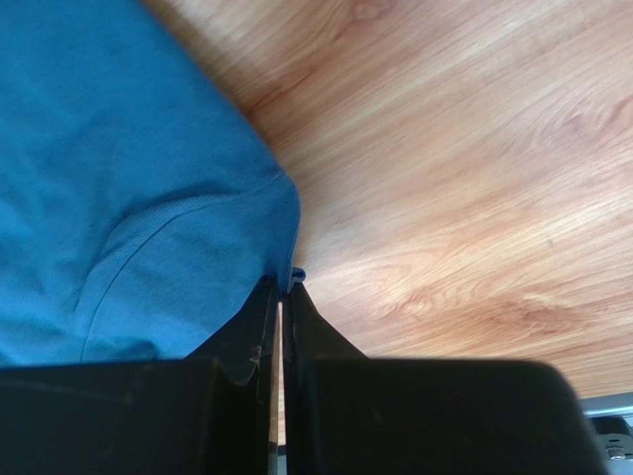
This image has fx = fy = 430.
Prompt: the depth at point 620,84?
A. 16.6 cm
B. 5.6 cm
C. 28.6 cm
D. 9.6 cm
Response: D.

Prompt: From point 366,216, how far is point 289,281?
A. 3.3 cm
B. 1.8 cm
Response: A.

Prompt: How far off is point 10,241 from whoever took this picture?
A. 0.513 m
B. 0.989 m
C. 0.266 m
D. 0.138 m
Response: D.

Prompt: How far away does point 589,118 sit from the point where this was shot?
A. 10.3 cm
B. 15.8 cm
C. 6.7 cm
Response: A.

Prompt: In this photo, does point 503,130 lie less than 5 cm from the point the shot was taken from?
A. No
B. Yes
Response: A.

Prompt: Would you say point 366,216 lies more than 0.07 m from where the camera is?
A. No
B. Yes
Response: B.

